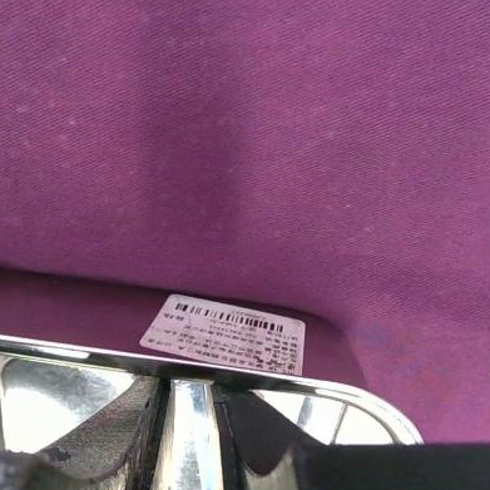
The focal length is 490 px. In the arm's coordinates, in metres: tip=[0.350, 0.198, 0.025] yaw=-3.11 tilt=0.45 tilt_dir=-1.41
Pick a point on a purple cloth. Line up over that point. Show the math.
Purple cloth: pixel (375, 162)
Spot straight below the gripper: (193, 349)
Error right in the picture ≈ 0.046 m
Error up in the picture ≈ 0.059 m
Picture right, in the arm's axes = (cos(yaw), sin(yaw)) = (cos(-3.11), sin(-3.11)) = (-1.000, -0.032)
Picture up, in the arm's axes = (-sin(yaw), cos(yaw)) = (0.032, -1.000)
Move = error right × picture right + error up × picture up = 0.046 × (-1.000, -0.032) + 0.059 × (0.032, -1.000) = (-0.044, -0.060) m
Target = tip + move = (0.350, 0.198) + (-0.044, -0.060) = (0.306, 0.138) m
Distance to move = √((-0.044)² + (-0.060)²) = 0.074 m
Already lined up (within 0.02 m)? 0.074 ≥ 0.02, so no
